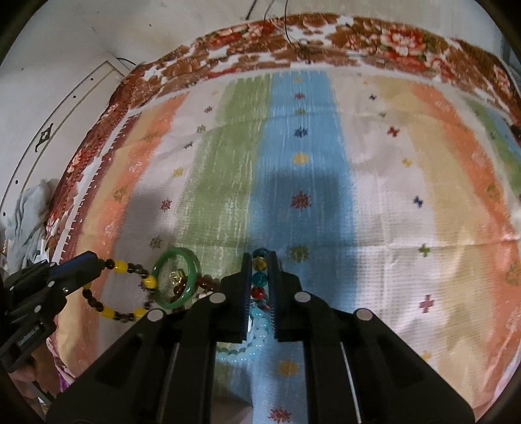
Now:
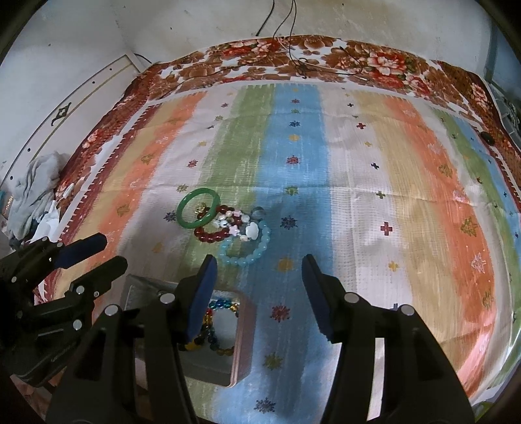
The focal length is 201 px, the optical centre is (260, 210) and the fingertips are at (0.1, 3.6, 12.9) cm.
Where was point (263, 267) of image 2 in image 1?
[261, 368]
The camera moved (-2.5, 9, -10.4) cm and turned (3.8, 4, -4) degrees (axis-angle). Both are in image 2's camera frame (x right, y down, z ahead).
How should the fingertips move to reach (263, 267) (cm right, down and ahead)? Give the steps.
In image 1: (261, 368)
Lens distortion: too large to triangulate
Estimated depth ≈ 24.2 cm
Right of the camera = (x - centre x) * depth / focal length = (263 - 260) * 24.2 / 201 = 0.4 cm
Down from the camera = (y - centre y) * depth / focal length = (267 - 210) * 24.2 / 201 = 6.9 cm
From the fingertips = (right, down, depth) - fingertips = (0.4, 6.9, 24.2) - (0.1, 3.6, 12.9) = (0.3, 3.3, 11.3) cm
Would closing now pinch that exact spot? no
